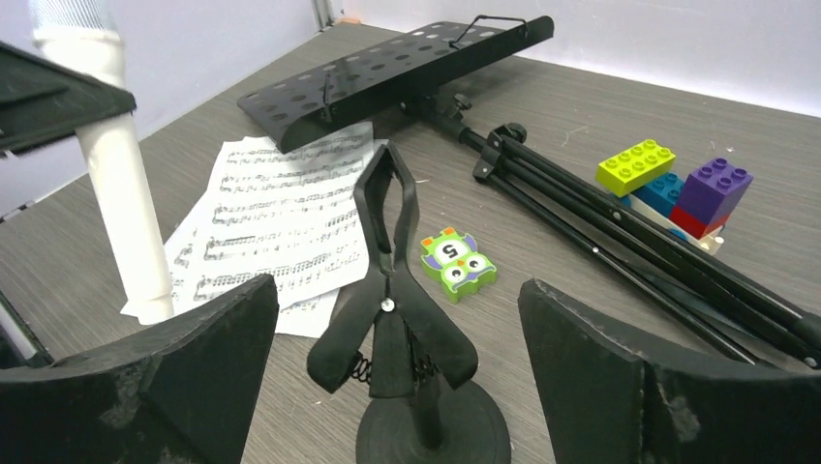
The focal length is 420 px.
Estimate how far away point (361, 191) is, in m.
0.126
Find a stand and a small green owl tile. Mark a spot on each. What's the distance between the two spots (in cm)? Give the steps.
Stand: pixel (432, 420), depth ≈ 25.2 cm
Small green owl tile: pixel (454, 263), depth ≈ 38.5 cm
Gap across the image ≈ 9.1 cm
Depth gap = 38.5 - 25.2 = 13.3 cm
Distance = √(gap across the image² + depth gap²) = √(9.1² + 13.3²) = 16.1 cm
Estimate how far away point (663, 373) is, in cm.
6.7
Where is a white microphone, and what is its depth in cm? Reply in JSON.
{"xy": [77, 41], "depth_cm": 25.7}
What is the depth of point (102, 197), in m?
0.286
